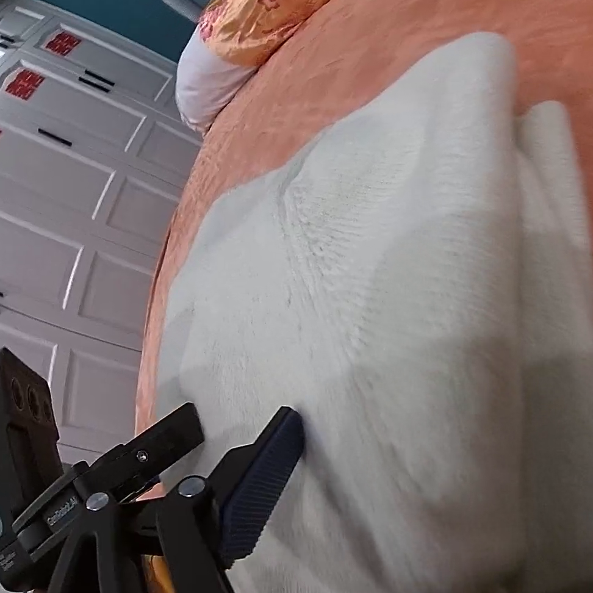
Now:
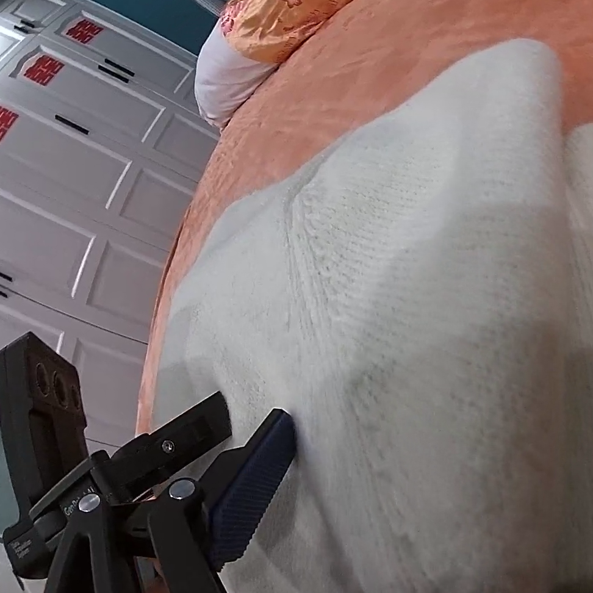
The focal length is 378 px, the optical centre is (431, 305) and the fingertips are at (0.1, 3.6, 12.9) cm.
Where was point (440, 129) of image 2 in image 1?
[410, 119]
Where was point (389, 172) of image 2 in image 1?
[368, 161]
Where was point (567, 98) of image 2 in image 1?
[523, 83]
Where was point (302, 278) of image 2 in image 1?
[300, 260]
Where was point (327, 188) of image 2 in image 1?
[314, 179]
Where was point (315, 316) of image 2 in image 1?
[313, 292]
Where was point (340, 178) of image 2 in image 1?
[324, 170]
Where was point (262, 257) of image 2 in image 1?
[258, 248]
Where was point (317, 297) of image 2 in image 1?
[314, 275]
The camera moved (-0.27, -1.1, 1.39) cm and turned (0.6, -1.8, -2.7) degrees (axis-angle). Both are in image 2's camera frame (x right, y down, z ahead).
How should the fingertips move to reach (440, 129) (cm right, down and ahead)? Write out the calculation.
Same point in image 1: (410, 119)
Lens distortion: too large to triangulate
Depth ~ 11.4 cm
Right of the camera ~ 0.3 cm
Down from the camera ~ -5.8 cm
From the fingertips = (right, down, depth) - fingertips = (0.3, -5.8, 11.4) - (0.1, 3.6, 12.9) = (0.2, -9.4, -1.5) cm
If I closed now, would that point be between the fingertips? no
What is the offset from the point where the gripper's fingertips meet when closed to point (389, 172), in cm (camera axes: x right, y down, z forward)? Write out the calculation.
Same point in image 1: (368, 161)
Lens distortion: too large to triangulate
Depth ~ 11.8 cm
Right of the camera ~ -1.4 cm
Down from the camera ~ -4.4 cm
From the fingertips = (right, down, depth) - fingertips = (-1.4, -4.4, 11.8) - (0.1, 3.6, 12.9) = (-1.5, -8.0, -1.1) cm
If I closed now, would that point be between the fingertips? no
